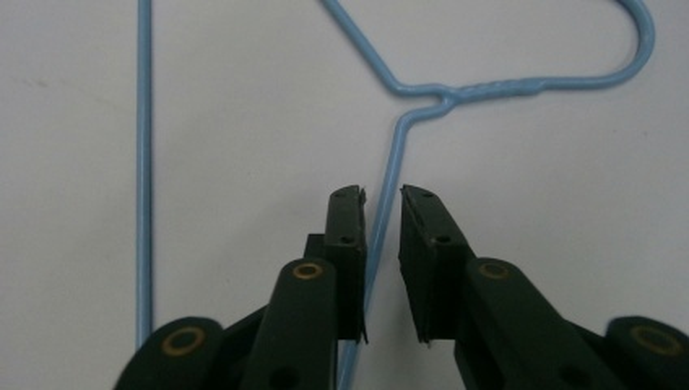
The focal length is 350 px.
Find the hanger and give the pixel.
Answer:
(390, 163)

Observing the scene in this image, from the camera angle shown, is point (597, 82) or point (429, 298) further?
point (597, 82)

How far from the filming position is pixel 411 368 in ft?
0.365

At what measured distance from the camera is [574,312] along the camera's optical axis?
4.35 inches

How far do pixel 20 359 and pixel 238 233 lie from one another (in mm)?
85

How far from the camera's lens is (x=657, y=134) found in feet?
0.403

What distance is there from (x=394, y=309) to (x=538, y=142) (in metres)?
0.078

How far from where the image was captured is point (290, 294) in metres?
0.062

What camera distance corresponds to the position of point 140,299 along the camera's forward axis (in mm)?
122

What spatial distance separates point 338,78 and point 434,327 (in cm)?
9.8

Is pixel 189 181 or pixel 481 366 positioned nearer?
pixel 481 366

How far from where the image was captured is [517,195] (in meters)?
0.121

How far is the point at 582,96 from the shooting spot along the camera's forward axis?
12.8 centimetres

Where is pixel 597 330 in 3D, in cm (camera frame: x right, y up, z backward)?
(7.5, -4.0, -10.4)

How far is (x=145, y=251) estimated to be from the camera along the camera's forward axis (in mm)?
126

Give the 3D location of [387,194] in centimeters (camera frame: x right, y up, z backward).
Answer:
(1.4, 0.0, -11.6)

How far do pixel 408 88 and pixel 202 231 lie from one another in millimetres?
92
